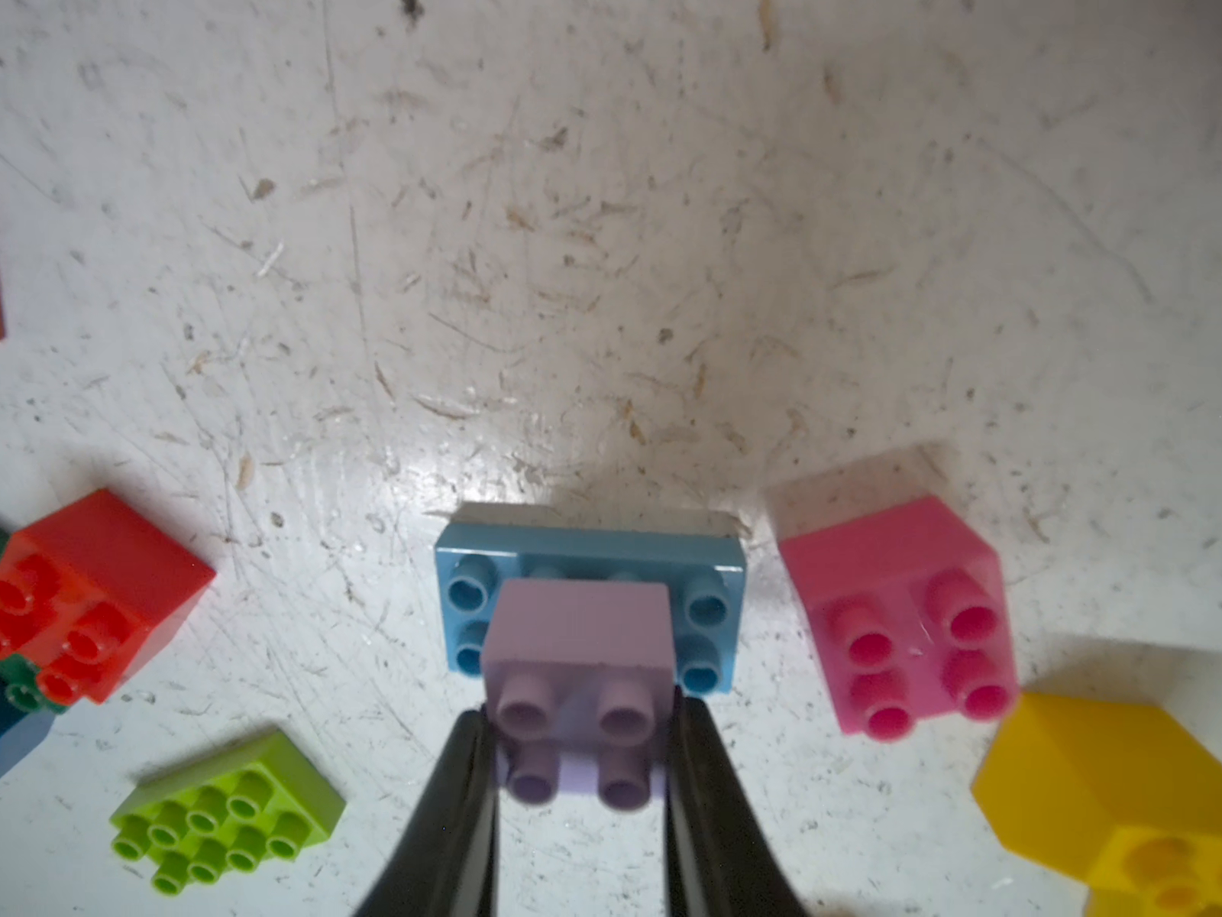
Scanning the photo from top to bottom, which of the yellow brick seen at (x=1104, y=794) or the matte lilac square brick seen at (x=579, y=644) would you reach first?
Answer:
the matte lilac square brick
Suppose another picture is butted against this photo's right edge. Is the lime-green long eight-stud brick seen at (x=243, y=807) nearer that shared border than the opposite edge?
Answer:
no
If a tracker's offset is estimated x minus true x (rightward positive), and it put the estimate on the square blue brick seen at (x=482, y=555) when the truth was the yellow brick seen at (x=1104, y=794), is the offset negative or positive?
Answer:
negative
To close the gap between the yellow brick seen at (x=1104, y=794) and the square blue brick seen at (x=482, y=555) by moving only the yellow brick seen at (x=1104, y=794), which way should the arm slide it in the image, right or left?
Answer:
left
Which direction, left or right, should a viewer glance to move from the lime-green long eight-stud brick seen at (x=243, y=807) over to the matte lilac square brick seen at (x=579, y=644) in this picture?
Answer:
right
